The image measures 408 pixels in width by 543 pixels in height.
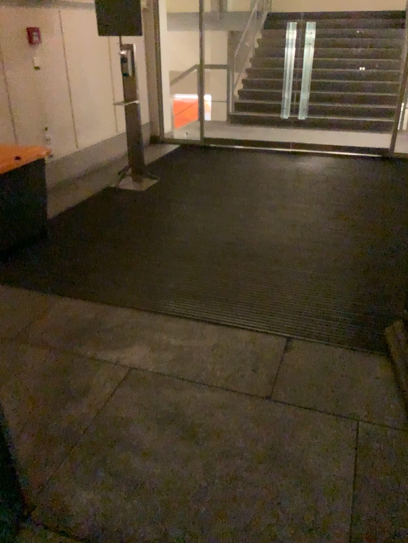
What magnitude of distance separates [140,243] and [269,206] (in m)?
1.37

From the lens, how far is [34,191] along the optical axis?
3.24 metres

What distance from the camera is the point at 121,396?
2.01 m

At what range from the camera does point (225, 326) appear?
8.18 feet

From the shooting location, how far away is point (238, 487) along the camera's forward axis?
160 cm

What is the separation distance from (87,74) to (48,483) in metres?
4.48

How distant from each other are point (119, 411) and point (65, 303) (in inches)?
39.4

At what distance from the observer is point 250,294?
9.19 feet

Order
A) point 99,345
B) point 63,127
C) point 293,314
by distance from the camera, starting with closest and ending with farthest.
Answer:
point 99,345
point 293,314
point 63,127

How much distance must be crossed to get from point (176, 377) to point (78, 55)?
400 centimetres

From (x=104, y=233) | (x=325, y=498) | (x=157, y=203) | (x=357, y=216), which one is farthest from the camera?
(x=157, y=203)

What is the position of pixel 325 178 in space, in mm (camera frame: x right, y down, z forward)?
(1334, -957, 4980)

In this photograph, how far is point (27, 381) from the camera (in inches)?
82.7

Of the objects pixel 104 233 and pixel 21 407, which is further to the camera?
pixel 104 233

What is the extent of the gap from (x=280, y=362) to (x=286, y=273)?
949 millimetres

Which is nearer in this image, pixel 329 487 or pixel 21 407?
pixel 329 487

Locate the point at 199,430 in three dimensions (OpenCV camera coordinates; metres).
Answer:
(-0.01, 0.67, 1.83)

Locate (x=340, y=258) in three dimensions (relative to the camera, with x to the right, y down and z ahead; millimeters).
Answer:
(972, -48, 3236)

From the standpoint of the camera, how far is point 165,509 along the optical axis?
5.03 feet

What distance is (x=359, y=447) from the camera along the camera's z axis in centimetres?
176

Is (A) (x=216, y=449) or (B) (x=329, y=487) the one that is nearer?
(B) (x=329, y=487)

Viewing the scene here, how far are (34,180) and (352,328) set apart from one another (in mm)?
2352

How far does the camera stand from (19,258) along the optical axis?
3277 millimetres
